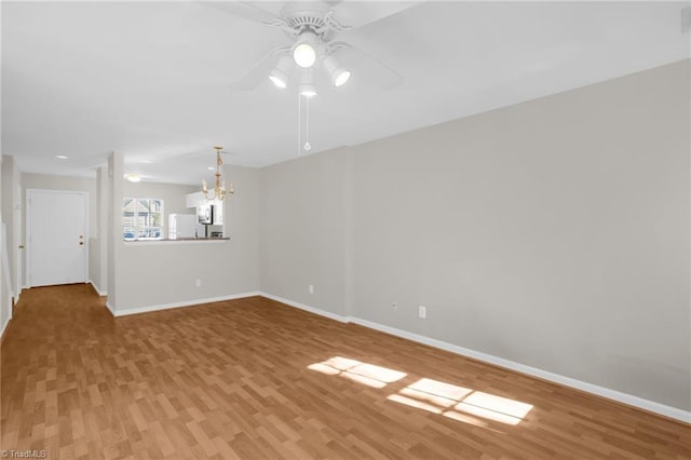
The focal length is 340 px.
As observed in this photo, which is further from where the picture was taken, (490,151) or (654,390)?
(490,151)

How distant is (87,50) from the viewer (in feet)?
6.89

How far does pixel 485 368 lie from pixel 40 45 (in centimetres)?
408

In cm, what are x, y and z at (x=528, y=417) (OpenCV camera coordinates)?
(127, 129, 236)

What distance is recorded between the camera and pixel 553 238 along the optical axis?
2.90m

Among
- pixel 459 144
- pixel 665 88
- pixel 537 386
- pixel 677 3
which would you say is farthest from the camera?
pixel 459 144

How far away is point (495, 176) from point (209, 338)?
3.59 meters

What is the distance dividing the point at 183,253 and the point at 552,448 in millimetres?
5467

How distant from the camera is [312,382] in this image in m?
2.89

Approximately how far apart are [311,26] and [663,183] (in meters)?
2.59

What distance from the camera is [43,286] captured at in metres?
7.02

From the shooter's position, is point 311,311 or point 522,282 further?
point 311,311

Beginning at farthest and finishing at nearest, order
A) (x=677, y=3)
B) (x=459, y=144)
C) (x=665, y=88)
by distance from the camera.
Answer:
1. (x=459, y=144)
2. (x=665, y=88)
3. (x=677, y=3)

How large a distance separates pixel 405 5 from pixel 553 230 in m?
2.39

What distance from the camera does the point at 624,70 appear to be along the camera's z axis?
2445 mm

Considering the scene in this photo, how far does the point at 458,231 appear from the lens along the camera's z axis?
11.6ft

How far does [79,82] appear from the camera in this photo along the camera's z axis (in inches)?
102

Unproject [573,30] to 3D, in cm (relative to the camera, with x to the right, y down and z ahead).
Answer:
(130, -113, 194)

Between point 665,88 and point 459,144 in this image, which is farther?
point 459,144

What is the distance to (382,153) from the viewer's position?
14.1 feet

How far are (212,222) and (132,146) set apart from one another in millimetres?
2404

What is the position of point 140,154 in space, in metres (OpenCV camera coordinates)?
(-3.15, -1.16, 5.25)

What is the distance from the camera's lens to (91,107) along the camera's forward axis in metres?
3.12
